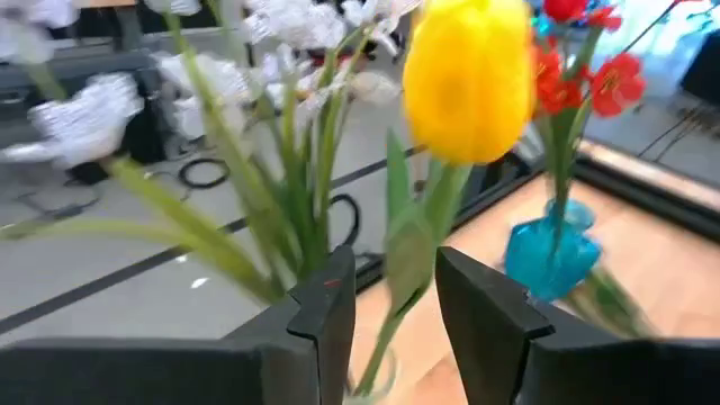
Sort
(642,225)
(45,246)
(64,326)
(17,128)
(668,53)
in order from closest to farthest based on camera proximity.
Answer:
(642,225) → (64,326) → (45,246) → (17,128) → (668,53)

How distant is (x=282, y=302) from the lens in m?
0.072

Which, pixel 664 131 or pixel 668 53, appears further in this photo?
pixel 668 53

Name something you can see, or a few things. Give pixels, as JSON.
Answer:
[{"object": "bloom", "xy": [467, 79]}]

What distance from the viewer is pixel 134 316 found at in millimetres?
1386

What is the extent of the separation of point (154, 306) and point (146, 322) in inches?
2.83

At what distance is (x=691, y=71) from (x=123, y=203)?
4268 millimetres

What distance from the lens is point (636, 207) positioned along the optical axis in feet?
1.915

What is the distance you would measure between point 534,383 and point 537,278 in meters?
0.368

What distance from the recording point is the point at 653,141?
8.535 feet

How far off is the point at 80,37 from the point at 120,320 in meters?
1.868

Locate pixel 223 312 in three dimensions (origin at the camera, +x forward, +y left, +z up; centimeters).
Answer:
(142.2, 54.8, -41.5)

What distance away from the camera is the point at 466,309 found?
0.276 feet

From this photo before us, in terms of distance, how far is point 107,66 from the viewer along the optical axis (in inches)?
77.91

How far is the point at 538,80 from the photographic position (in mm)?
270

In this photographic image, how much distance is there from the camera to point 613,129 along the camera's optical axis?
2706mm

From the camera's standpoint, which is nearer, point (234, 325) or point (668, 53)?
point (234, 325)

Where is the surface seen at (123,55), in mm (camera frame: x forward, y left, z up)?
(2095, 1395, 875)
